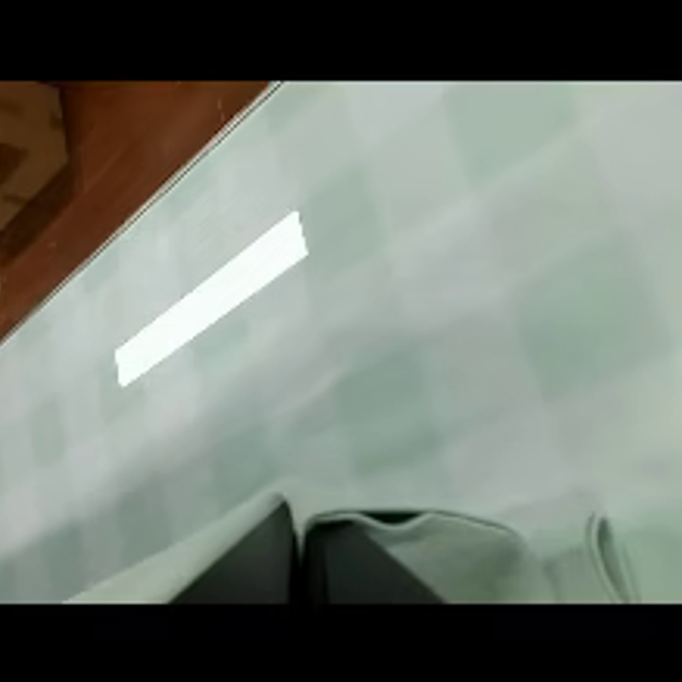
<question>Less than 10 cm between the lens and point <288, 256>? (Y/N)</question>
<answer>N</answer>
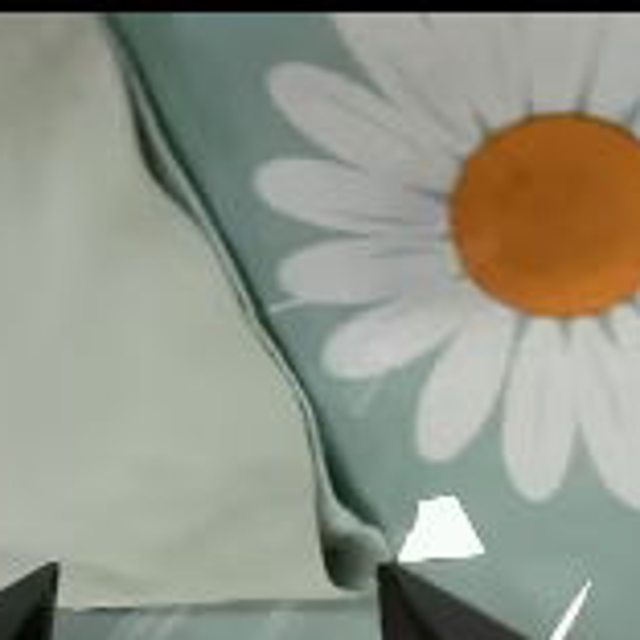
<question>Less than 33 cm between the lens and point <416, 178>? (Y/N)</question>
<answer>Y</answer>
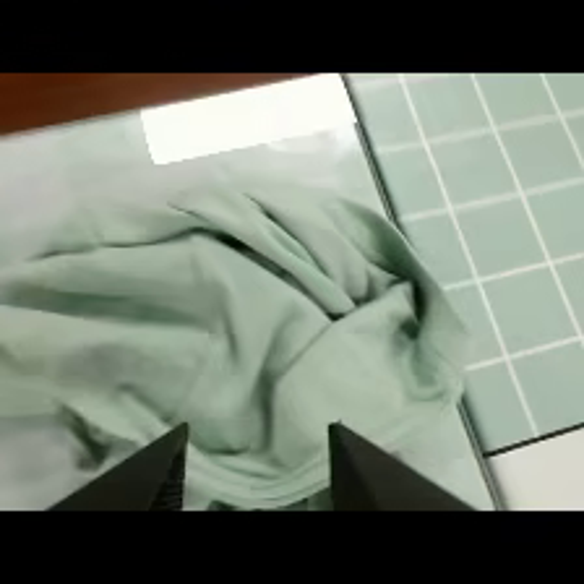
<question>Less than 83 cm between the lens and point <371, 121>? (Y/N)</question>
<answer>Y</answer>
